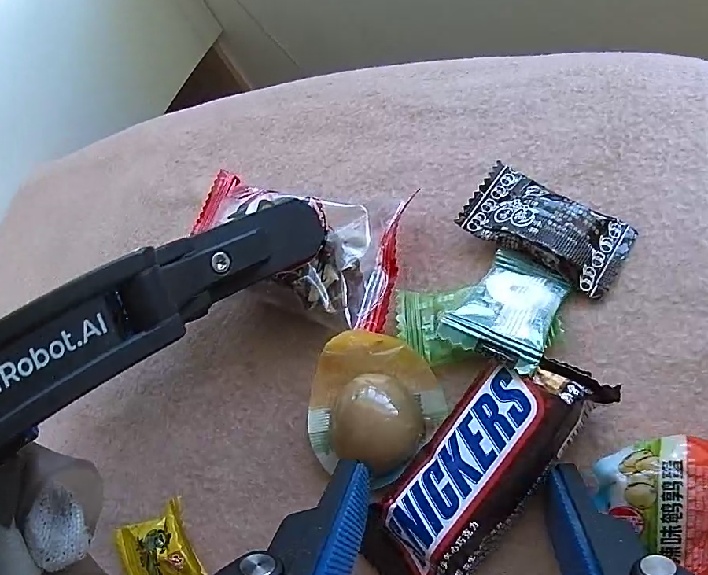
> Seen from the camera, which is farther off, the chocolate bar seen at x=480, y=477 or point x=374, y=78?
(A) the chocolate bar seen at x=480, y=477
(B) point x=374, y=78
(B) point x=374, y=78
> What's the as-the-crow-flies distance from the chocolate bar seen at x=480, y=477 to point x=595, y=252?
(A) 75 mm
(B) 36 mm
(A) 75 mm
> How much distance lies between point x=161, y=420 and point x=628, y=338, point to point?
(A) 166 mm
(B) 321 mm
(A) 166 mm
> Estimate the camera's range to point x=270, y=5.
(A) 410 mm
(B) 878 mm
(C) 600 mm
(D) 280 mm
(C) 600 mm
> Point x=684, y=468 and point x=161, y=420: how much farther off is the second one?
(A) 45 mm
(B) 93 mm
(B) 93 mm
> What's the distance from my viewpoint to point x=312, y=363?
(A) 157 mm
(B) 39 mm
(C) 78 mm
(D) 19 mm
(A) 157 mm
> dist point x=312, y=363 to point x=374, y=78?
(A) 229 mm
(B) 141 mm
(B) 141 mm
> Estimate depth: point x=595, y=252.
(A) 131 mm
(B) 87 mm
(A) 131 mm
